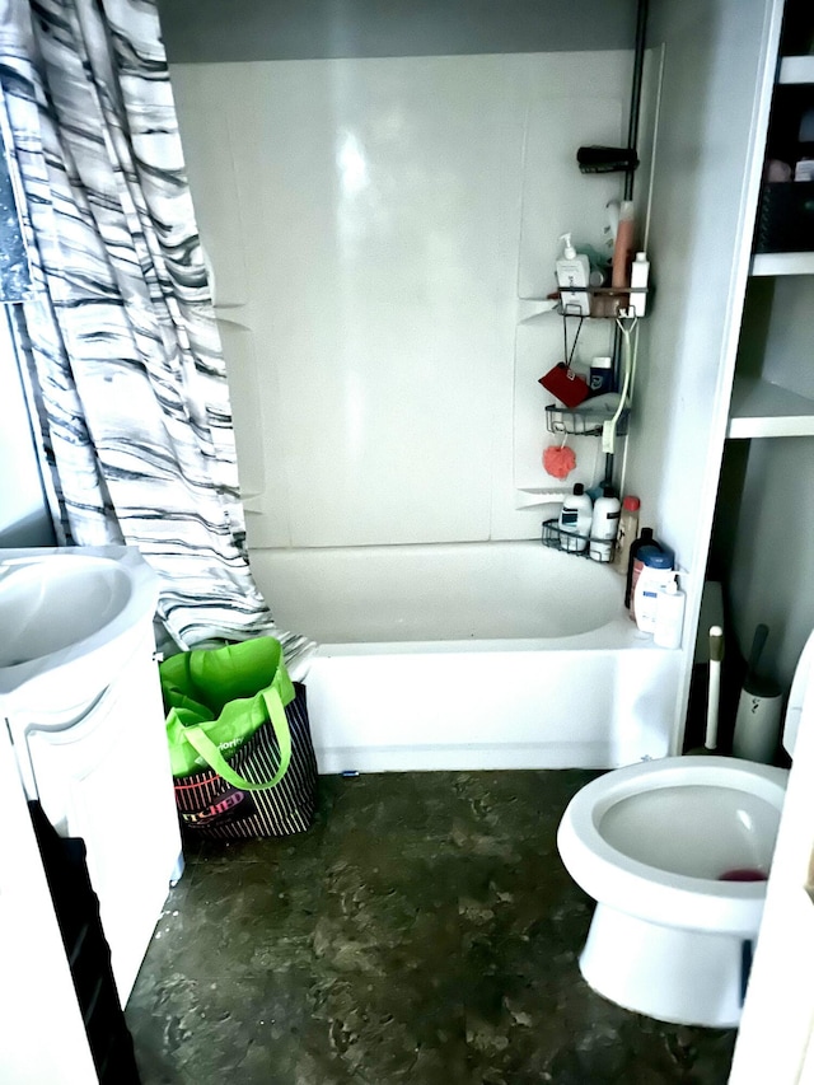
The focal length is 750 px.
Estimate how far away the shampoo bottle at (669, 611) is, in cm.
188.0
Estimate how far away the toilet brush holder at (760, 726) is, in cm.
188.2
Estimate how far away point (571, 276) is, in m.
2.209
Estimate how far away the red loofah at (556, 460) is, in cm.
249.1
